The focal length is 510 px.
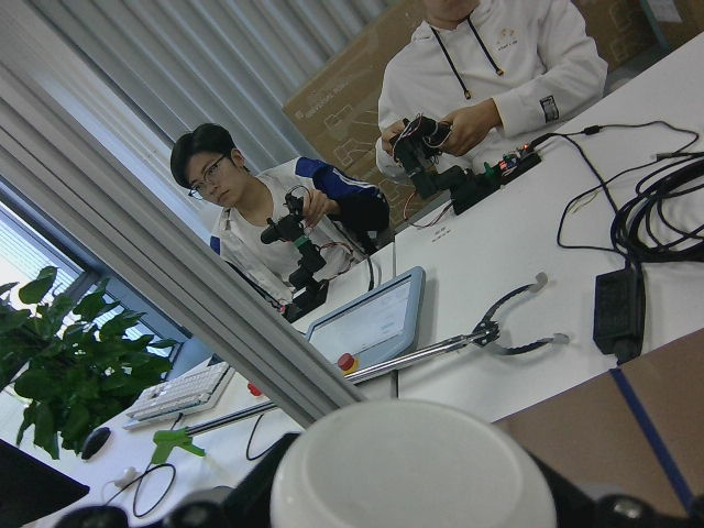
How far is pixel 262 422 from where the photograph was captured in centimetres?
98.6

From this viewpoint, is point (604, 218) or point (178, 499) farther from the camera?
point (178, 499)

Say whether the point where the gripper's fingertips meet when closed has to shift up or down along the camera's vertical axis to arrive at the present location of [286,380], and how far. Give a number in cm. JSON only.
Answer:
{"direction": "down", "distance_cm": 5.0}

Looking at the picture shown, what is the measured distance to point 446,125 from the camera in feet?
3.753

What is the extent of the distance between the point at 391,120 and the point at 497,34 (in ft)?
1.141

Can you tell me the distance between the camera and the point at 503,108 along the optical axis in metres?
1.170

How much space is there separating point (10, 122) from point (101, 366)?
9.003ft

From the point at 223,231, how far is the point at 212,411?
60.9cm

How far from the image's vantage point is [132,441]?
52.81 inches

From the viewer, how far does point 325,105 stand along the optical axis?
108.69 inches

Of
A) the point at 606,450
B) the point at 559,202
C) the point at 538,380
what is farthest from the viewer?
the point at 559,202

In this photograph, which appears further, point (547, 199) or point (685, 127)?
point (547, 199)

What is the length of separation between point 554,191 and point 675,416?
55.0 cm

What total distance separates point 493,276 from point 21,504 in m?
0.979

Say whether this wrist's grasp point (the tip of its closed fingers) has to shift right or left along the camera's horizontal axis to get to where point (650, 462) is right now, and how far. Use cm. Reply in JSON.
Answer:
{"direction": "right", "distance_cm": 22.3}

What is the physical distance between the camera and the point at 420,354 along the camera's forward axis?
0.765 metres

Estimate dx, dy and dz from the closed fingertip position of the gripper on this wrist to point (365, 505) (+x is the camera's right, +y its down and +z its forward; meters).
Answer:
(-0.009, -0.007, -0.054)

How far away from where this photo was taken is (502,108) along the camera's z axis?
1.171 metres

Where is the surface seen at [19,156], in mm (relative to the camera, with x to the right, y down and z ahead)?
(-244, -78, 371)

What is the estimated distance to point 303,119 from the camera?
2792 mm

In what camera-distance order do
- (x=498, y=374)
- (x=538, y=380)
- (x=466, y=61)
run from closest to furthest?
(x=538, y=380)
(x=498, y=374)
(x=466, y=61)

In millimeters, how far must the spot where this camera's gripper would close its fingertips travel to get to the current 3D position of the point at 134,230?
314

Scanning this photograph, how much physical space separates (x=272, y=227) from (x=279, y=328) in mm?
782

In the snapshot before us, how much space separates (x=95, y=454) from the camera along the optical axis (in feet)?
4.797

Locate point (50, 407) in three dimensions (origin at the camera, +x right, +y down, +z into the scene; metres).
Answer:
(-1.545, 0.729, 2.587)

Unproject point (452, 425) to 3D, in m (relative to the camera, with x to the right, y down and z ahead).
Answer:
(0.024, 0.040, 0.126)
